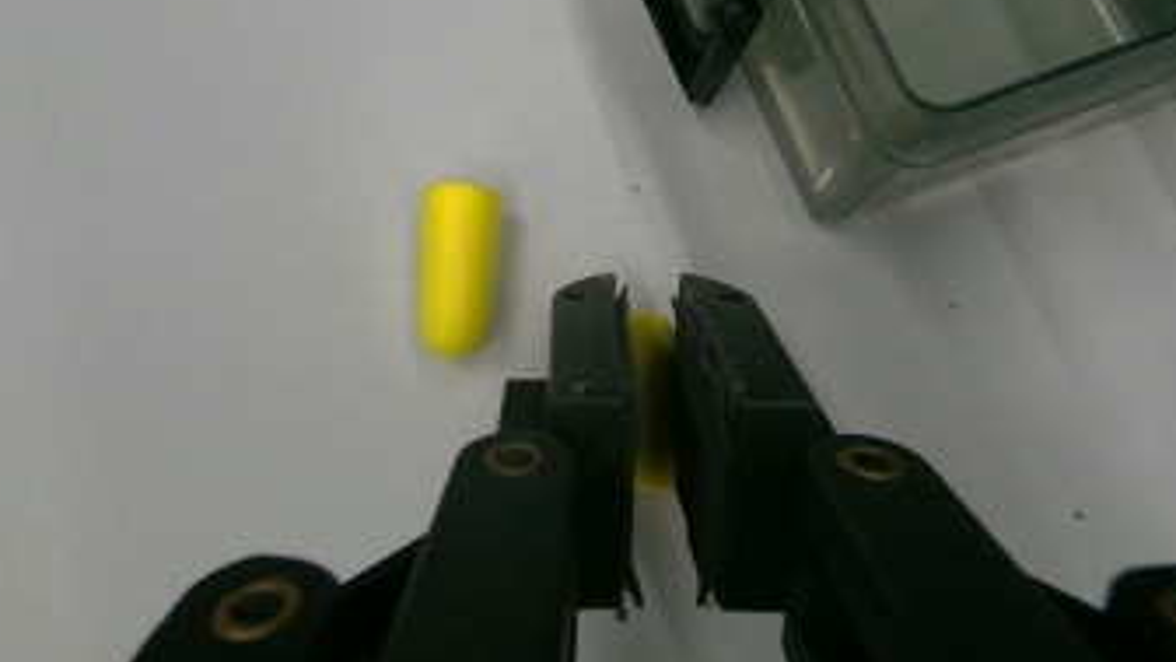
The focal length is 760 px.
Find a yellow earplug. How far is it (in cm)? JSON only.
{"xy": [460, 204], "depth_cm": 10.9}
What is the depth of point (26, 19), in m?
0.131
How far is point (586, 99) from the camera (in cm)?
12.5
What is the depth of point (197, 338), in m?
0.118
